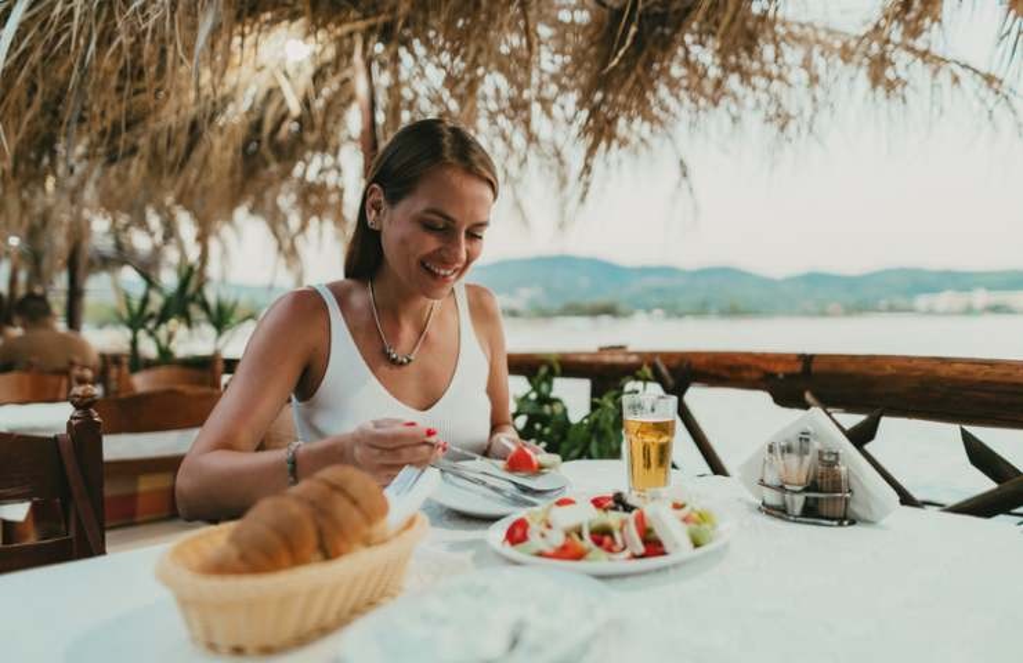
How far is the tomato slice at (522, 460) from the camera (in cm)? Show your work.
Edge pixels: (505, 463), (539, 463)
Actual size: about 6.2 cm
Apparent size = 539 - 505 = 34 px
Focal length: about 720 px
Depth = focal length * actual size / apparent size = 720 * 6.2 / 34 = 131.3 cm
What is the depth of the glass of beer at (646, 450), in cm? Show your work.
Edge pixels: (645, 392), (645, 496)
Actual size: about 17.4 cm
Apparent size = 496 - 392 = 104 px
Depth = focal length * actual size / apparent size = 720 * 17.4 / 104 = 120.5 cm
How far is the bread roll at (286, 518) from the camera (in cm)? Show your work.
Edge pixels: (201, 567), (384, 492)
Actual size: about 17.5 cm
Apparent size = sqrt((384 - 201)^2 + (567 - 492)^2) = 198 px
Depth = focal length * actual size / apparent size = 720 * 17.5 / 198 = 63.6 cm
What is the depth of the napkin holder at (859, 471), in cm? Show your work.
Edge pixels: (791, 421), (880, 522)
Actual size: about 21.1 cm
Apparent size = sqrt((880 - 791)^2 + (522 - 421)^2) = 135 px
Depth = focal length * actual size / apparent size = 720 * 21.1 / 135 = 112.5 cm
